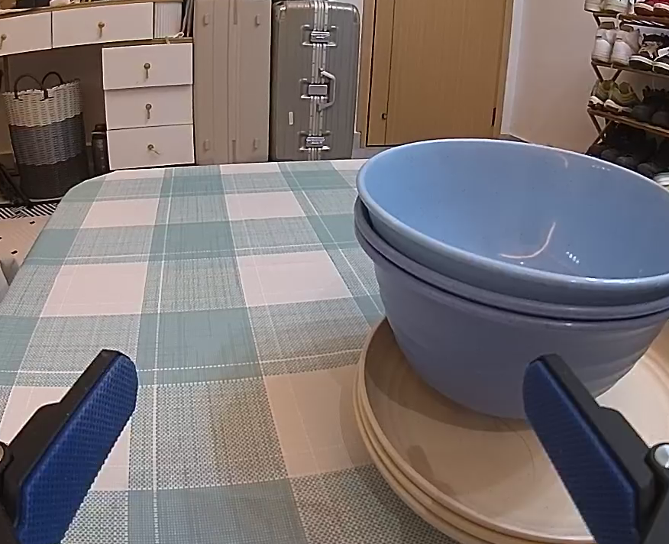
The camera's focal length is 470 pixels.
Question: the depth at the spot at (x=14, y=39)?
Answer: 163 cm.

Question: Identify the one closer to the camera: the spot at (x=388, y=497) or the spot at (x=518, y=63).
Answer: The spot at (x=388, y=497).

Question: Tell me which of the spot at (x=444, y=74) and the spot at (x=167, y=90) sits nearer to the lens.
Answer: The spot at (x=167, y=90).

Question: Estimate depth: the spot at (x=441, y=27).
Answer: 283 cm.

